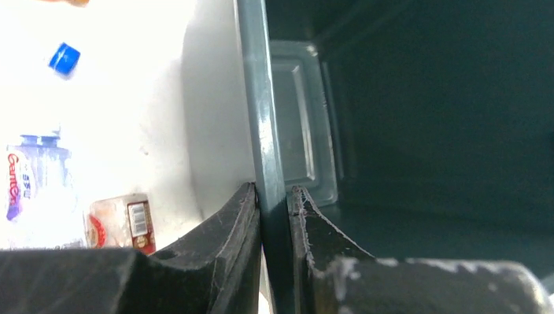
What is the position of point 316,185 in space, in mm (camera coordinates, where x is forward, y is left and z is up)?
(451, -53, -37)

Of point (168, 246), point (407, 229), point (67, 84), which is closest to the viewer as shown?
point (168, 246)

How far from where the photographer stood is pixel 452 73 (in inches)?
12.96

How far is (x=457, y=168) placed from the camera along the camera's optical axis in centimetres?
33.3

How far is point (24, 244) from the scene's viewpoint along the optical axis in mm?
328

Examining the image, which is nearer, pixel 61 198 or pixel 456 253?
pixel 456 253

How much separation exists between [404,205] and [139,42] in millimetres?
386

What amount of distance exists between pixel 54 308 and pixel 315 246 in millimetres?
57

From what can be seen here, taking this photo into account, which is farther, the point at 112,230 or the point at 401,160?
the point at 401,160

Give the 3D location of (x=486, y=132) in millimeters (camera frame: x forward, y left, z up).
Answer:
(307, -195, 23)

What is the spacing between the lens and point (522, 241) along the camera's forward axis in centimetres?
26.4

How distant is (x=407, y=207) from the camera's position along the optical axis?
0.372 meters

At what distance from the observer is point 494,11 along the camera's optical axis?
29.2cm

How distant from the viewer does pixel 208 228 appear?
93 millimetres

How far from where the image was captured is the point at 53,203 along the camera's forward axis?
34.8 cm

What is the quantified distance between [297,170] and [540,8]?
0.970ft

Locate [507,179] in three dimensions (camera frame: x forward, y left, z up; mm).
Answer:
(295, -206, -20)

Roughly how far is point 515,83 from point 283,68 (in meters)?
0.271

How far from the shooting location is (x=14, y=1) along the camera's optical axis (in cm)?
36.3

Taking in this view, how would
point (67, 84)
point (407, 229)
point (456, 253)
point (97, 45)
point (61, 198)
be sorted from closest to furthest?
point (456, 253) → point (407, 229) → point (61, 198) → point (67, 84) → point (97, 45)

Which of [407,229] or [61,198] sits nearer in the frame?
[407,229]

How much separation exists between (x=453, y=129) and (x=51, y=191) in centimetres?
40.9

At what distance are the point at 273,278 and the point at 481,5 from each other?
0.317 m
